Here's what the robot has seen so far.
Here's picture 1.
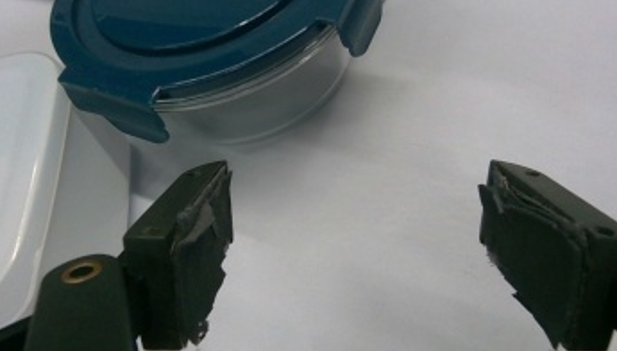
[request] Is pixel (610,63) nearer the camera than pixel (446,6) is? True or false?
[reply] True.
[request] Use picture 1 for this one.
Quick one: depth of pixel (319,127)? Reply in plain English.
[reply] Pixel (319,127) sits 20.2cm from the camera.
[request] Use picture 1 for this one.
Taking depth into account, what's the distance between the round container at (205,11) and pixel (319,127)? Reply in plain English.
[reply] The round container at (205,11) and pixel (319,127) sit about 7.8cm from each other.
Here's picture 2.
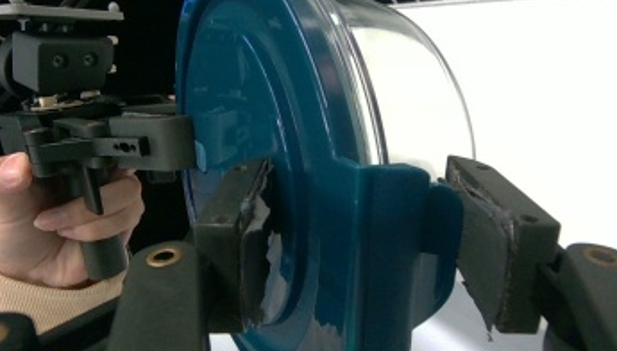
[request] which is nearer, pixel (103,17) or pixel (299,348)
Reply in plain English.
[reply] In the comparison between pixel (103,17) and pixel (299,348), the closer to the camera is pixel (299,348).
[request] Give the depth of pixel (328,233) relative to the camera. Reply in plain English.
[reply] The camera is separated from pixel (328,233) by 8.2cm.
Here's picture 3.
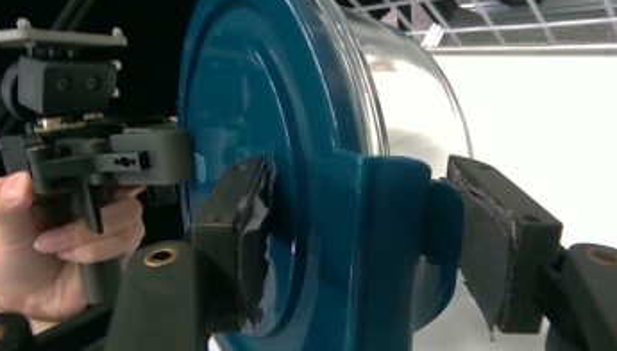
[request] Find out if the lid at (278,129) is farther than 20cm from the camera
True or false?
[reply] False.
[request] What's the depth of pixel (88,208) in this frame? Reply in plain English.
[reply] The z-distance from the camera to pixel (88,208) is 19.3cm.
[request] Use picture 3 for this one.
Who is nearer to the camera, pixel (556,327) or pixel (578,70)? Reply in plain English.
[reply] Checking pixel (556,327) against pixel (578,70), the one with less depth is pixel (556,327).
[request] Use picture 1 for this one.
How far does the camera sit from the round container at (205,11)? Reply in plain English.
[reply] The round container at (205,11) sits 15.7cm from the camera.
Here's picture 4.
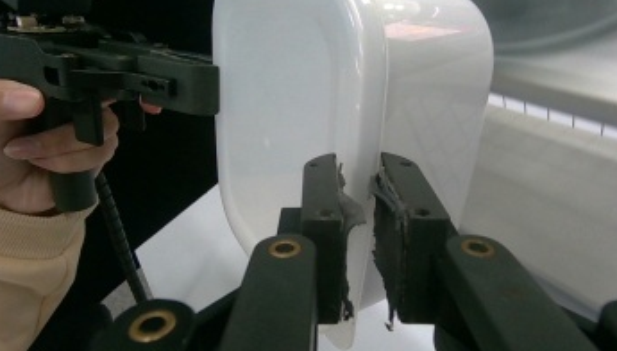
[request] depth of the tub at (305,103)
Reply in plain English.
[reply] The tub at (305,103) appears at a camera distance of 14.0cm.
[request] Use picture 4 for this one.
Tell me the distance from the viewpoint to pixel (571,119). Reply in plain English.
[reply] The camera is separated from pixel (571,119) by 38.1cm.
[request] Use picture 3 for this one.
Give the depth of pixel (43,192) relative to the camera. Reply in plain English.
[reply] Pixel (43,192) has a depth from the camera of 17.7cm.
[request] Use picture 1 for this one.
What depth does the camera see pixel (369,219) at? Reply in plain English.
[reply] From where the picture was taken, pixel (369,219) is about 17.4cm away.
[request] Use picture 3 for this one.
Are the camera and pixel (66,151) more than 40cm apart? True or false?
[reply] False.
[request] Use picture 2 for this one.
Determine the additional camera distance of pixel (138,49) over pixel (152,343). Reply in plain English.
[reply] Pixel (138,49) sits deeper in the scene than pixel (152,343), by 99.3cm.
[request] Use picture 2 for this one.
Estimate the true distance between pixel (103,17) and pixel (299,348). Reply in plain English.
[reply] The vector from pixel (103,17) to pixel (299,348) has a length of 21.7cm.
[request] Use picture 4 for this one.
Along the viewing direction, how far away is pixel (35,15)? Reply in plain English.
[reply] Pixel (35,15) sits 21.3cm from the camera.
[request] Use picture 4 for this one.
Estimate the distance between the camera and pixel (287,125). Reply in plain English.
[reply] The range from the camera to pixel (287,125) is 16.0cm.
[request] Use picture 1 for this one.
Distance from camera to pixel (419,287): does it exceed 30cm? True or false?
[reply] False.
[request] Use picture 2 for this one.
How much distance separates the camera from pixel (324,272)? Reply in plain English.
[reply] The picture puts pixel (324,272) at a depth of 8.5cm.
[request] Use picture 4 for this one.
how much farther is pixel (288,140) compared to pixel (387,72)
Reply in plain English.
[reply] With pixel (387,72) set to zero depth, pixel (288,140) sits at 6.0cm.
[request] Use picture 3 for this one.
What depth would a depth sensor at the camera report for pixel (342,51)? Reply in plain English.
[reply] From the lens, pixel (342,51) is about 8.5cm away.
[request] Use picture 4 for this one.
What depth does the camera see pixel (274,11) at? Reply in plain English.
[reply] Seen from the camera, pixel (274,11) lies at a depth of 14.4cm.
